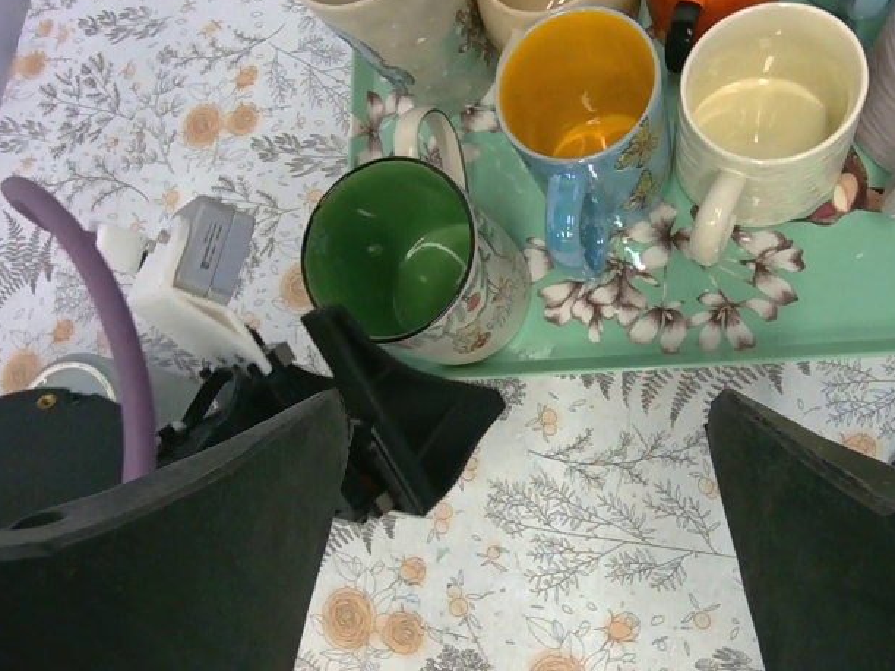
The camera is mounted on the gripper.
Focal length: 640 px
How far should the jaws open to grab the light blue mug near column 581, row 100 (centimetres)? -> 7.2 centimetres.
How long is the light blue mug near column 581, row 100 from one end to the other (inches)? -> 5.0 inches.
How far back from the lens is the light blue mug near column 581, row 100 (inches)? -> 15.5 inches.
